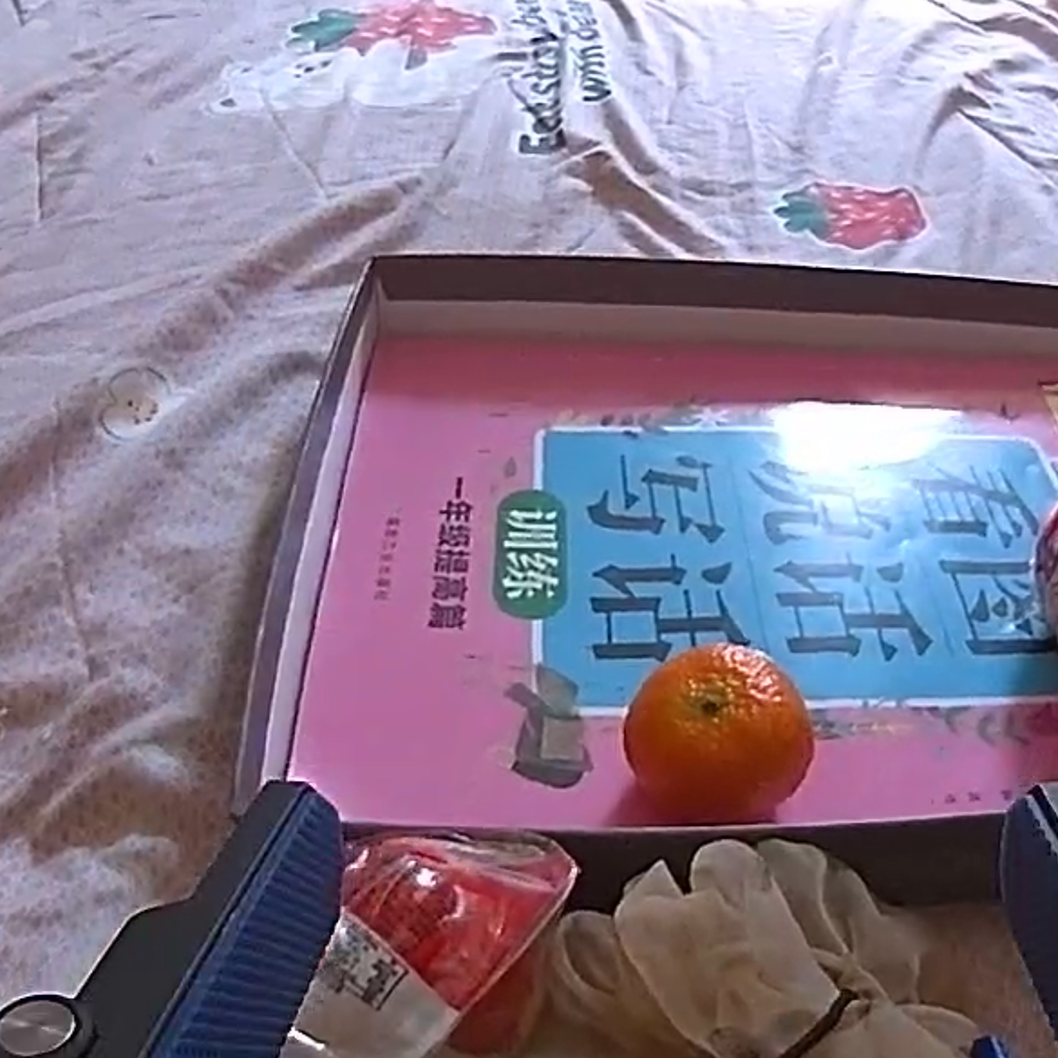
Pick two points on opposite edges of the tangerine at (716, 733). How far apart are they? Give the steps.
Actual span ≈ 4.1 cm
Endpoints: (623, 733), (816, 733)
Span in the image = 816 − 623 = 193 px
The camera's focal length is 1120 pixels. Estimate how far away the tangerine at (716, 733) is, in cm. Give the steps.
Depth = focal length × actual span ÷ span in the image = 1120 × 4.1 ÷ 193 = 23.8 cm
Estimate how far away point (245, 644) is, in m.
0.273
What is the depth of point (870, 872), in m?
0.223
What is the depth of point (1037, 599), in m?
0.287
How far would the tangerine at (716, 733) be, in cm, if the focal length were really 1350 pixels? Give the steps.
Depth = focal length × actual span ÷ span in the image = 1350 × 4.1 ÷ 193 = 28.7 cm
